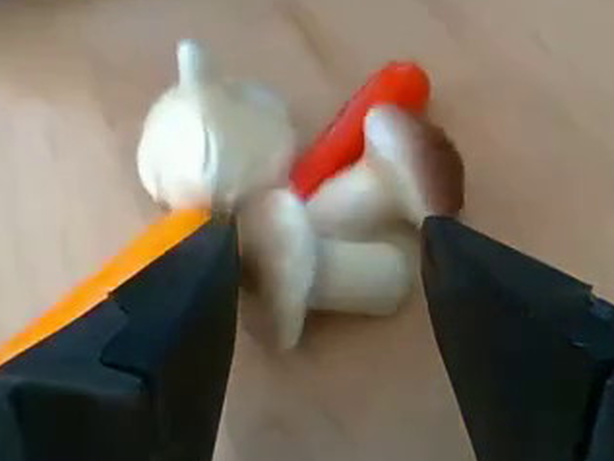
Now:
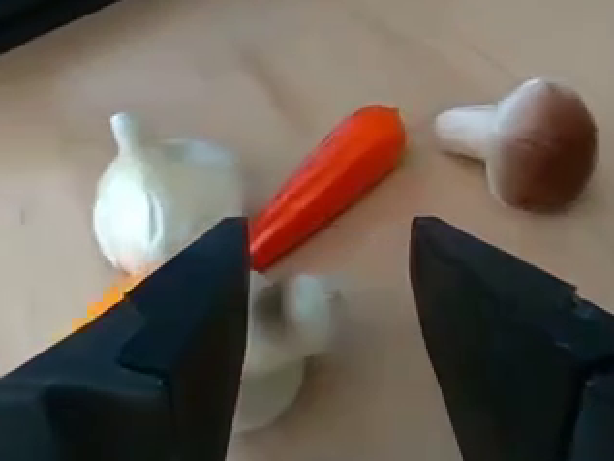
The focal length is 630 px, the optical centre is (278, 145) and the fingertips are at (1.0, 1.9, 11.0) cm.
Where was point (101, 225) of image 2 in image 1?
[146, 156]
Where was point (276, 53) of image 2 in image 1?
[316, 3]
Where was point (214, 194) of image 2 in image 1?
[266, 136]
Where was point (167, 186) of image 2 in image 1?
[223, 122]
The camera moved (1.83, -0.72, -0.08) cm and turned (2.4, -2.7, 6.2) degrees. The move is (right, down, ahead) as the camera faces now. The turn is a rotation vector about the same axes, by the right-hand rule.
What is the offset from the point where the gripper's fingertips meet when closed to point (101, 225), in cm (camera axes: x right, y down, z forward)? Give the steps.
In image 1: (146, 156)
Lens distortion: small
Corrected for the turn = (146, 156) rotated by (-2.4, 2.7, -6.2) degrees = (180, 195)
Parallax in x = 180 − 101 = 79 px
Pixels from centre = 180 − 278 = -98 px
Depth = (focal length × move right − pixels from centre × move ahead) / parallax = (630 × 1.83 − (-98) × (-0.08)) / 79 = (1152.9 − 7.84) / 79 = 1145.06 / 79 = 14.5 cm
Right of the camera = (x − centre x) × depth / focal length = (101 − 278) × 14.5 / 630 = -4.1 cm
Down from the camera = (y − centre y) × depth / focal length = (225 − 145) × 14.5 / 630 = 1.8 cm
From the fingertips = (right, down, depth) − fingertips = (-4.1, 1.8, 14.5) − (1.0, 1.9, 11.0) = (-5.1, -0.1, 3.5) cm
Would the fingertips close on that exact spot? no
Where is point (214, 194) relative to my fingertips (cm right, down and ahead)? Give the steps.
In image 1: (266, 136)
Lens distortion: small
Corrected for the turn = (266, 136) rotated by (-2.4, 2.7, -6.2) degrees = (296, 162)
Parallax in x = 296 − 214 = 82 px
Pixels from centre = 296 − 278 = 18 px
Depth = (focal length × move right − pixels from centre × move ahead) / parallax = (630 × 1.83 − 18 × (-0.08)) / 82 = (1152.9 − (-1.44)) / 82 = 1154.34 / 82 = 14.1 cm
Right of the camera = (x − centre x) × depth / focal length = (214 − 278) × 14.1 / 630 = -1.4 cm
Down from the camera = (y − centre y) × depth / focal length = (194 − 145) × 14.1 / 630 = 1.1 cm
From the fingertips = (right, down, depth) − fingertips = (-1.4, 1.1, 14.1) − (1.0, 1.9, 11.0) = (-2.4, -0.8, 3.1) cm
Would the fingertips close on that exact spot? no
